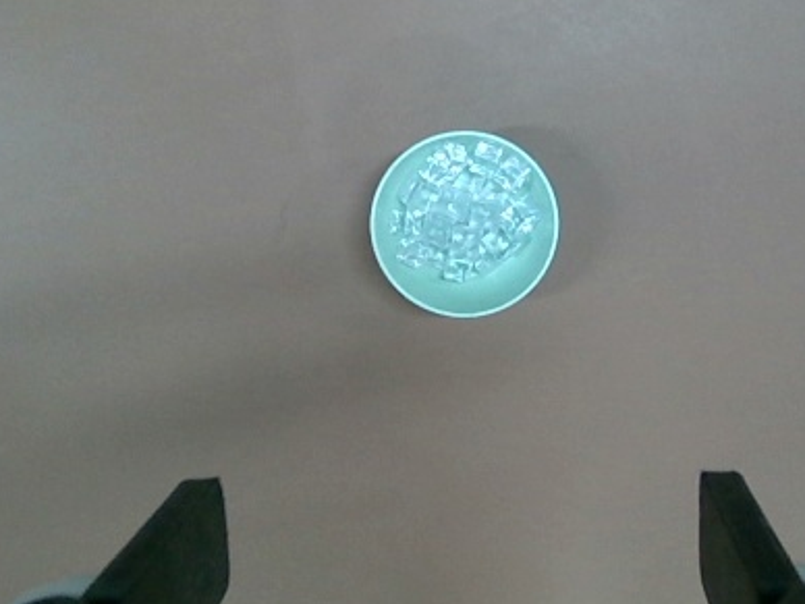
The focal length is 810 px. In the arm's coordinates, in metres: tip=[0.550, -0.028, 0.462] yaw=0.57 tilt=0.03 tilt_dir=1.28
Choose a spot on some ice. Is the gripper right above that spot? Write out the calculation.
Ice: at (465, 221)
Where the gripper would land: (482, 221)
Offset right in the image ≈ -0.012 m
Offset up in the image ≈ 0.001 m
Image right, in the arm's axes = (cos(yaw), sin(yaw)) = (cos(0.57), sin(0.57)) = (0.842, 0.540)
Image up, in the arm's axes = (-sin(yaw), cos(yaw)) = (-0.540, 0.842)
Move = offset right · image right + offset up · image up = -0.012 · (0.842, 0.540) + 0.001 · (-0.540, 0.842) = (-0.011, -0.006) m
Target = tip + move = (0.550, -0.028) + (-0.011, -0.006) = (0.539, -0.034) m
Distance to move = √((-0.011)² + (-0.006)²) = 0.013 m
Lined up (within 0.02 m)? 0.013 < 0.02, so yes
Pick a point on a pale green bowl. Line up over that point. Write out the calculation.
Pale green bowl: at (393, 275)
Where the gripper would land: (482, 221)
Offset right in the image ≈ -0.065 m
Offset up in the image ≈ -0.035 m
Image right, in the arm's axes = (cos(yaw), sin(yaw)) = (cos(0.57), sin(0.57)) = (0.842, 0.540)
Image up, in the arm's axes = (-sin(yaw), cos(yaw)) = (-0.540, 0.842)
Move = offset right · image right + offset up · image up = -0.065 · (0.842, 0.540) + (-0.035) · (-0.540, 0.842) = (-0.036, -0.065) m
Target = tip + move = (0.550, -0.028) + (-0.036, -0.065) = (0.514, -0.093) m
Distance to move = √((-0.036)² + (-0.065)²) = 0.074 m
Already lined up (within 0.02 m)? 0.074 ≥ 0.02, so no
